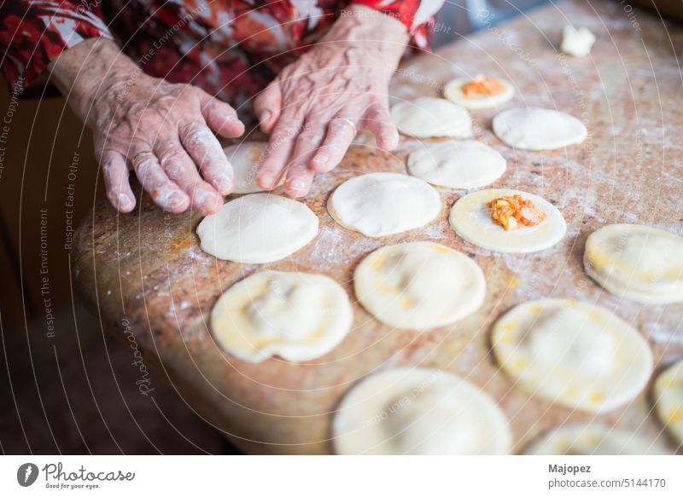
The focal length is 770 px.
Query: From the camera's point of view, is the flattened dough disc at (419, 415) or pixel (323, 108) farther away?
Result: pixel (323, 108)
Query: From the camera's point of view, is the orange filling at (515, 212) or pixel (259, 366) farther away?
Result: orange filling at (515, 212)
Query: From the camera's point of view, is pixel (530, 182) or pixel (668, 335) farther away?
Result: pixel (530, 182)
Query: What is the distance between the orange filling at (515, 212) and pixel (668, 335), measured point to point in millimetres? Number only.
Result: 137
